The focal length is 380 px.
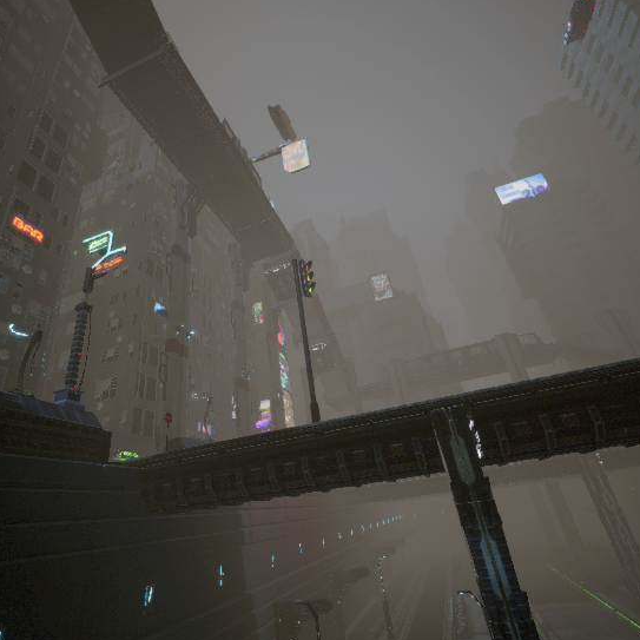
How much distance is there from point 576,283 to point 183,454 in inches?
3120

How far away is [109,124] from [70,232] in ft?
95.6

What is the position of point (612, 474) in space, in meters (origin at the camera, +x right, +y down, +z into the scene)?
(50.77, 26.92, 69.60)

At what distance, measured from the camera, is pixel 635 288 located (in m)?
70.0

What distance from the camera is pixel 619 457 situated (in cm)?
3997

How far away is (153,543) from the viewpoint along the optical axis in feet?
50.4

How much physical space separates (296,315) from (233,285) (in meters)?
13.1

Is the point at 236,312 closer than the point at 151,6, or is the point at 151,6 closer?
the point at 151,6

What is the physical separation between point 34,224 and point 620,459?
55724 mm

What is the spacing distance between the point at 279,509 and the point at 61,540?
739 inches

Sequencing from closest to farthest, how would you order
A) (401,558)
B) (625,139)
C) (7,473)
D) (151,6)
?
1. (7,473)
2. (151,6)
3. (625,139)
4. (401,558)

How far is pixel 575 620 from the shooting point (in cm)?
3433

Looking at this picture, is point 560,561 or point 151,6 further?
point 560,561

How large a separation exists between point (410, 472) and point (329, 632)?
27.2 meters

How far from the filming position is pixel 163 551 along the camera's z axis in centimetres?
1577

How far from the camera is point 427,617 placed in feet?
118

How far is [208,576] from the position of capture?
60.5 feet

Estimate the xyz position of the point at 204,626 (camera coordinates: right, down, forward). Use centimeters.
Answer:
(-532, 1393, 1705)

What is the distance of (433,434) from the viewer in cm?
1335

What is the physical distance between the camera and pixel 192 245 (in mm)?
49780

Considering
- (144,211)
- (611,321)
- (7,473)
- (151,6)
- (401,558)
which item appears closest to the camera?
(7,473)

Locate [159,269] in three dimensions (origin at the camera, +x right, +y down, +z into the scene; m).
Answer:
(-16.62, -5.26, 37.80)
